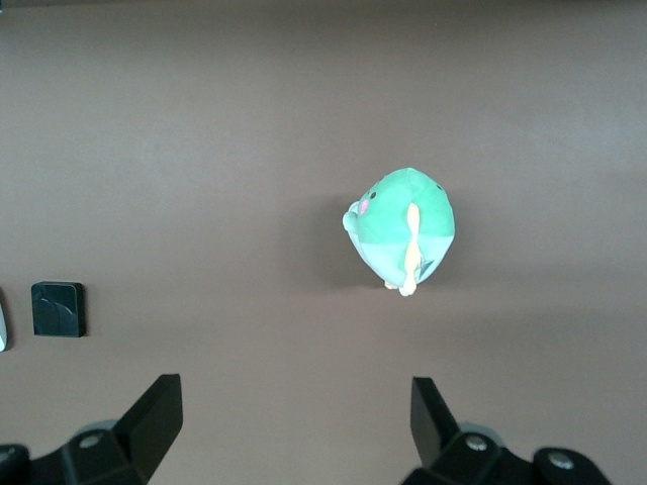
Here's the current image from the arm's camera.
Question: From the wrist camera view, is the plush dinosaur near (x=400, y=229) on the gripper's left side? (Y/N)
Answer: N

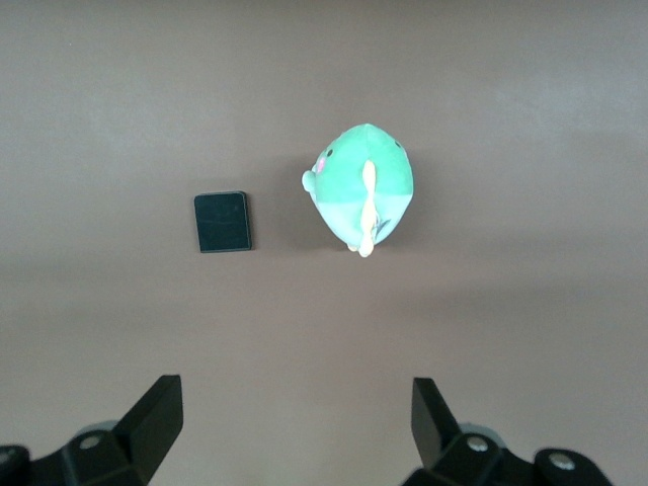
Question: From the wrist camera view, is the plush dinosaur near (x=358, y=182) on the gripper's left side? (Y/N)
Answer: N

